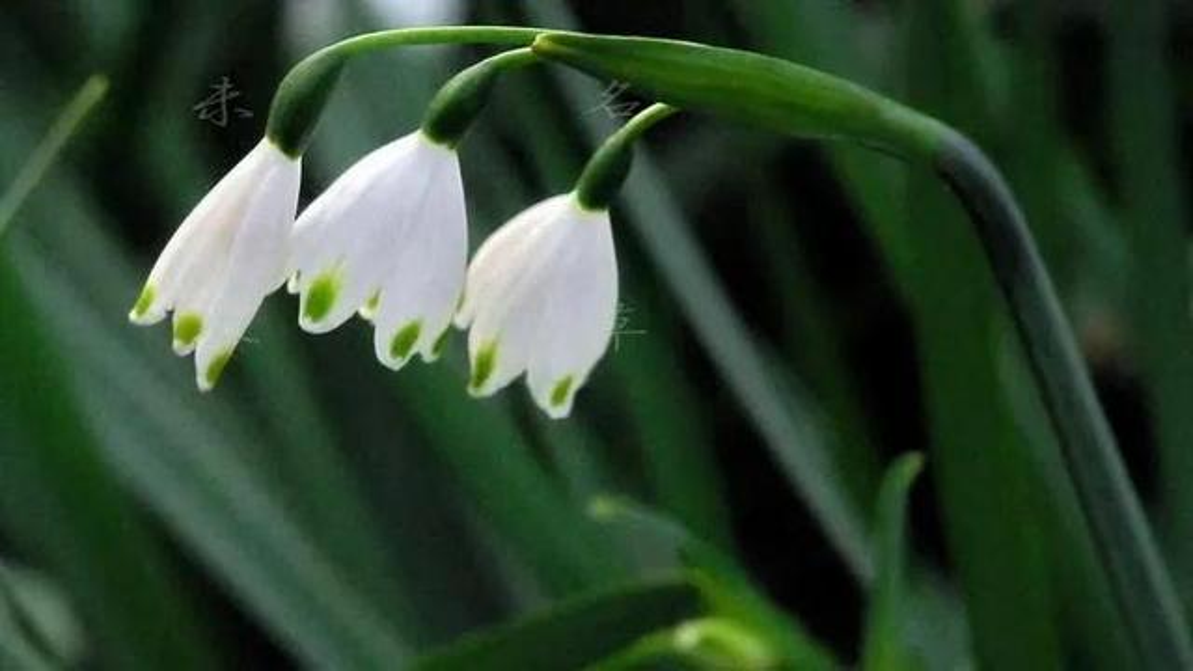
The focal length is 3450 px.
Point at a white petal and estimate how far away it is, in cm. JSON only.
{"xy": [250, 263], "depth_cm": 23.9}
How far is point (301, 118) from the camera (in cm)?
23.3
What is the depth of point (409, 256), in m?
0.239
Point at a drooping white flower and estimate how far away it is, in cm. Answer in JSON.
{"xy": [224, 260], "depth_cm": 24.0}
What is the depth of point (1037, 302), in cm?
23.4
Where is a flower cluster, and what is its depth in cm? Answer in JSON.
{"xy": [390, 269], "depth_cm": 23.9}
